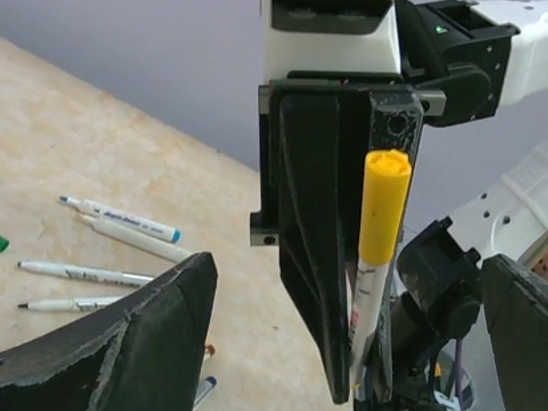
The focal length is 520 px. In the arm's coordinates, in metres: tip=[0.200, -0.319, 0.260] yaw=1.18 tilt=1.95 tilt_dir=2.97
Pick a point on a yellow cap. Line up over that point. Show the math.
Yellow cap: at (387, 168)
Going straight down, the gripper lands at: (349, 265)
Offset right in the image ≈ -0.006 m, after correcting for the viewing angle (in raw pixels, the point is right of the landing spot)
Offset up in the image ≈ 0.000 m
Image right, in the arm's axes = (cos(yaw), sin(yaw)) = (cos(1.18), sin(1.18)) = (0.381, 0.925)
Image up, in the arm's axes = (-sin(yaw), cos(yaw)) = (-0.925, 0.381)
Move = offset right × image right + offset up × image up = -0.006 × (0.381, 0.925) + 0.000 × (-0.925, 0.381) = (-0.002, -0.006) m
Goal = tip + move = (0.200, -0.319) + (-0.002, -0.006) = (0.198, -0.325) m
Length of the move = √((-0.002)² + (-0.006)²) = 0.006 m
Lined up before the move (within 0.02 m)? 0.006 < 0.02, so yes
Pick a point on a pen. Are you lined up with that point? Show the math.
Pen: at (92, 208)
Going straight down, the gripper lands at: (349, 265)
Offset right in the image ≈ -0.153 m
Offset up in the image ≈ 0.294 m
Image right, in the arm's axes = (cos(yaw), sin(yaw)) = (cos(1.18), sin(1.18)) = (0.381, 0.925)
Image up, in the arm's axes = (-sin(yaw), cos(yaw)) = (-0.925, 0.381)
Move = offset right × image right + offset up × image up = -0.153 × (0.381, 0.925) + 0.294 × (-0.925, 0.381) = (-0.330, -0.030) m
Goal = tip + move = (0.200, -0.319) + (-0.330, -0.030) = (-0.130, -0.349) m
Length of the move = √((-0.330)² + (-0.030)²) = 0.331 m
Lined up (within 0.02 m)? 0.331 ≥ 0.02, so no
